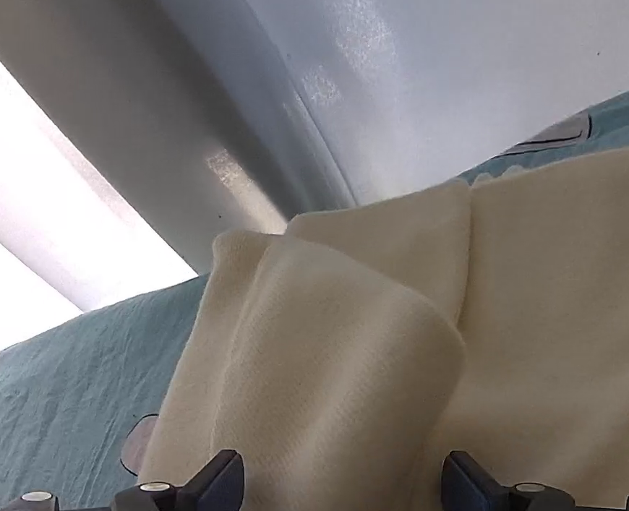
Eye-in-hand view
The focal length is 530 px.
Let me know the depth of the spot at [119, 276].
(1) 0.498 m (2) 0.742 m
1
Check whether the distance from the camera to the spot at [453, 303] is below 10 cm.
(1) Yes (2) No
2
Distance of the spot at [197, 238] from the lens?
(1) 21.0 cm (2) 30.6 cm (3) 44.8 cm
3
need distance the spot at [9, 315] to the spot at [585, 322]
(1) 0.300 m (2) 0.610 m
2
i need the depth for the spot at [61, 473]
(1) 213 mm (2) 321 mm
2
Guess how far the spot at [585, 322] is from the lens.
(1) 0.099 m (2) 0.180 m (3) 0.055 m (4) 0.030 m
2
